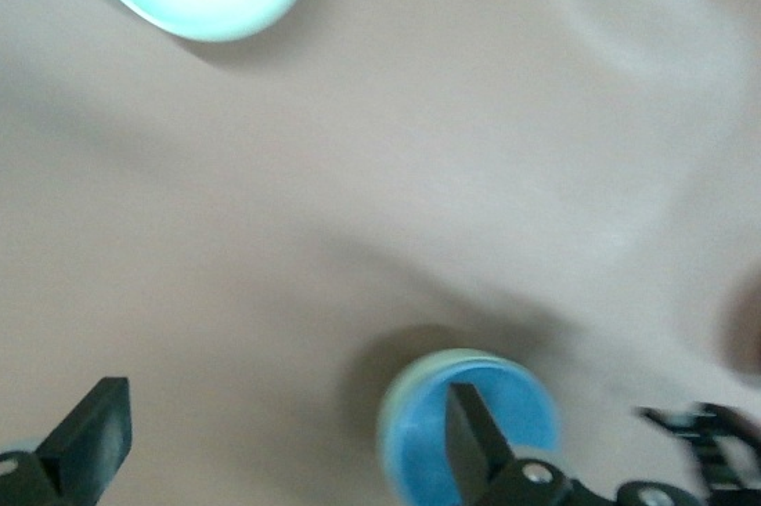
In which direction and by how much should the end effector translate sideways to align with the green bowl @ column 422, row 372 in meters? Answer in JSON. Positive means left.
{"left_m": -0.090}
How far ahead along the tool axis is the green bowl @ column 422, row 372 from the TCP in meters? Answer in JSON.
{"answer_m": 0.255}
